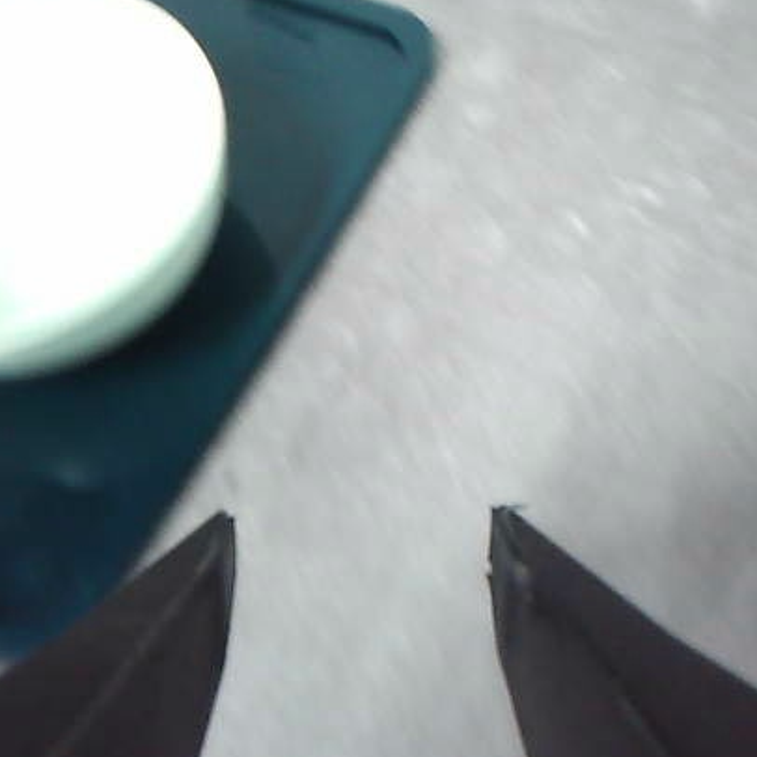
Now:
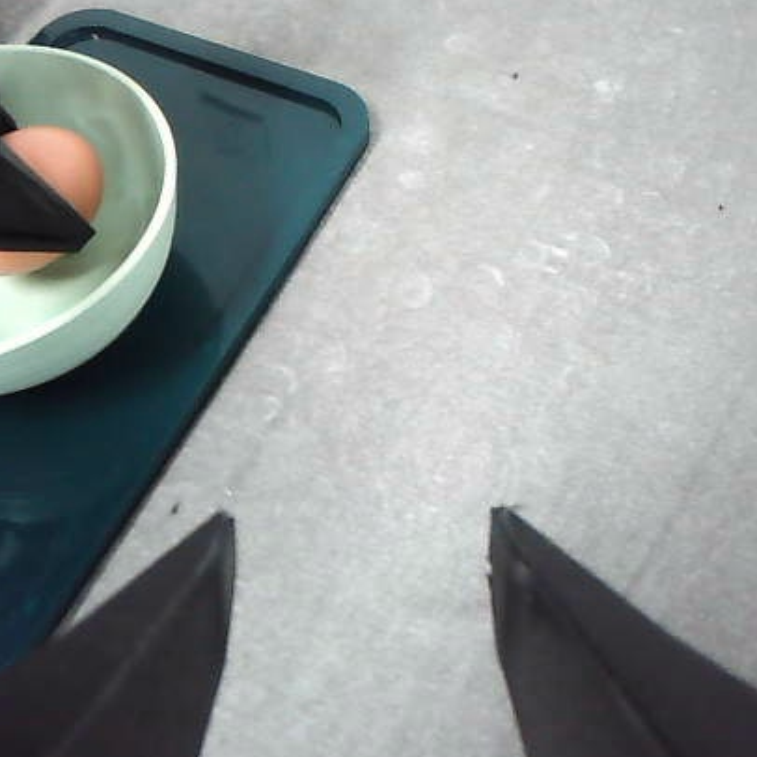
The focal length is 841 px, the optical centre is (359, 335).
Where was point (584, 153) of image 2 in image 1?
[677, 78]
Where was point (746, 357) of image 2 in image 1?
out of view
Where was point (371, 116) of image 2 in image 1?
[436, 43]
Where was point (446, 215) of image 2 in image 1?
[520, 153]
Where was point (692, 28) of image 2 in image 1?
out of view
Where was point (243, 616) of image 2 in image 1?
[304, 595]
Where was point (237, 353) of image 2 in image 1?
[293, 311]
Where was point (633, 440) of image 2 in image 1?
[730, 407]
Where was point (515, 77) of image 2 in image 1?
out of view
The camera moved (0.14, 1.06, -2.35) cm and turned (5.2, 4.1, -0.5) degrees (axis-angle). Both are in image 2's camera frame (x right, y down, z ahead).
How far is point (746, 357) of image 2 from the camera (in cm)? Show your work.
Match in image 1: out of view, so can't triangulate
Depth ≈ 30.1 cm
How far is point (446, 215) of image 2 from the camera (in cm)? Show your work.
Match in image 1: (520, 153)
Lens distortion: small
With the camera's turn undone = (520, 153) rotated by (-5.2, -4.1, 0.5) degrees = (458, 234)
Disparity in y = 234 - 215 = 19 px
Pixels from centre = 234 - 335 = -101 px
Depth = (focal length × move down - pixels from centre × move ahead) / disparity = (841 × 1.06 - (-101) × (-2.35)) / 19 = (891.46 - 237.35) / 19 = 654.11 / 19 = 34.4 cm
